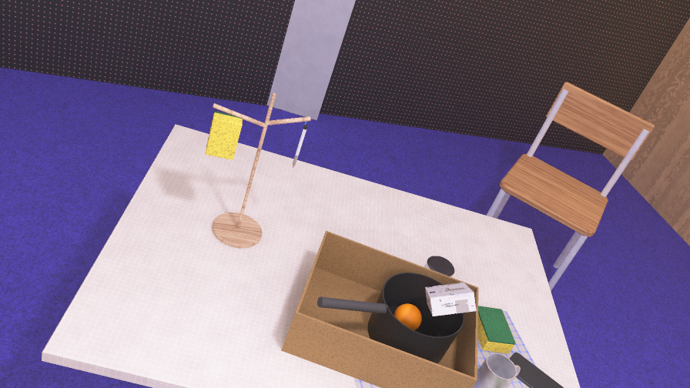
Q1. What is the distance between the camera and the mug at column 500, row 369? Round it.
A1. 147 centimeters

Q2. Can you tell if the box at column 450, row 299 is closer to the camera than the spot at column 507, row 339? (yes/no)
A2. yes

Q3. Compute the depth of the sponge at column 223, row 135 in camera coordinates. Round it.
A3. 143 centimeters

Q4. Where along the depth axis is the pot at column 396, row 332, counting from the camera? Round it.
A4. 140 centimeters

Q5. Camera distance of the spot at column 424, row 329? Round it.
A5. 156 centimeters

